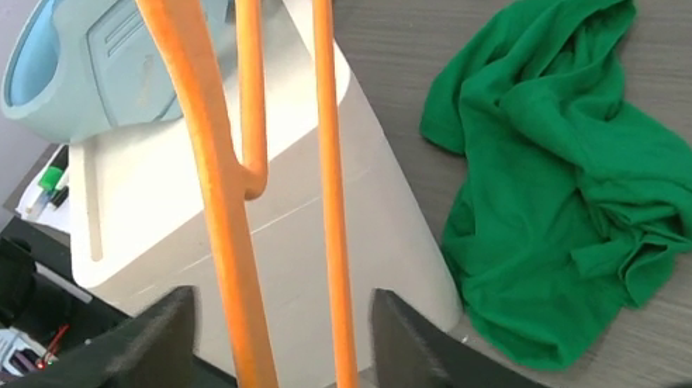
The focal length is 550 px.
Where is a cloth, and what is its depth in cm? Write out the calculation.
Location: (578, 205)
Edge pixels: (443, 232), (660, 124)
Apparent span = sqrt((660 - 443)**2 + (232 - 124)**2) = 242 px
Real span ~ 20.0 cm
Depth = focal length * real span / apparent span = 550 * 20.0 / 242 = 45.5 cm
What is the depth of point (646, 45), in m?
0.519
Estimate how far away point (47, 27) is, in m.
0.430
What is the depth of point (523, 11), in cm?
54.6
